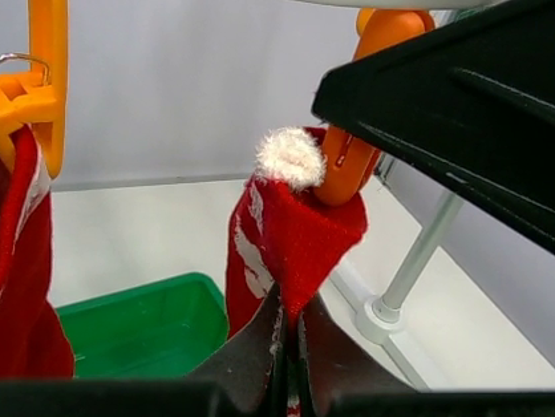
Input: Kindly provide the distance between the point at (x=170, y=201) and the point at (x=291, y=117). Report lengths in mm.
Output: about 230 mm
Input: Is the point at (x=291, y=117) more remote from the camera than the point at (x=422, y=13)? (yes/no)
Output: yes
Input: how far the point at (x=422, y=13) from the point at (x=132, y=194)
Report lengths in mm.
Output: about 616 mm
